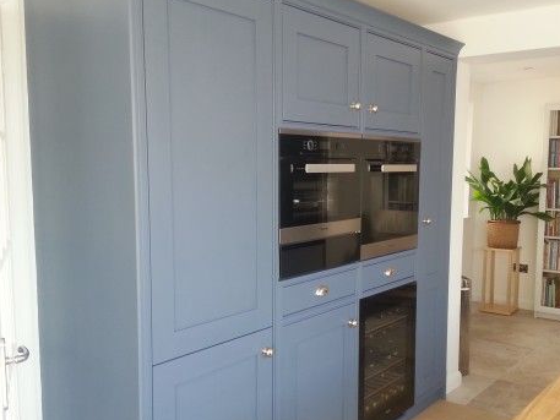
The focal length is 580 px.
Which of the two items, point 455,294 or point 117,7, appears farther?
point 455,294

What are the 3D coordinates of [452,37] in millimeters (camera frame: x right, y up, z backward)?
(1028, 1026, -3442)

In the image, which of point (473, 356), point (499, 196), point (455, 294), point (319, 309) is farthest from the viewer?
point (499, 196)

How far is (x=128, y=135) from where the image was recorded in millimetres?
1736

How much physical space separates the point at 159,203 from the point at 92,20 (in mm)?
593

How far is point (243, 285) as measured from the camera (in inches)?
82.8

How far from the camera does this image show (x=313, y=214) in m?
2.41

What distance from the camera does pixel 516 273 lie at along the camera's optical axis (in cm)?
552

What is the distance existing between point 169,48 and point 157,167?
1.20 ft

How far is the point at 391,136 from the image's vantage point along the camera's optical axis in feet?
9.46

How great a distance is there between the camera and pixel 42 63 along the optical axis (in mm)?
1986

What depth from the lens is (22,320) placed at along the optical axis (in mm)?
2091

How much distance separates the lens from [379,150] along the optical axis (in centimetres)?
281

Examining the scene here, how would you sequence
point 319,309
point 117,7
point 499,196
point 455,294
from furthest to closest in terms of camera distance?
point 499,196 > point 455,294 > point 319,309 > point 117,7

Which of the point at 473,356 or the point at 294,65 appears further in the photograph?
the point at 473,356

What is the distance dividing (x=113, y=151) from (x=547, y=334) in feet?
14.5

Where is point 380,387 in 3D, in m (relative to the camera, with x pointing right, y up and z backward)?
(0.52, -0.92, -2.96)

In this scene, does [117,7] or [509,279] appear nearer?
[117,7]

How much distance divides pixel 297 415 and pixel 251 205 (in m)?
0.94

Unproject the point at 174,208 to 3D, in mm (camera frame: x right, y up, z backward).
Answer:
(-330, 3, -1835)

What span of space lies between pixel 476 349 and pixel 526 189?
1.70 m

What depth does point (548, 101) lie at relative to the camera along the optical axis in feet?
17.9

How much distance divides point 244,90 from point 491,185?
4.21 m
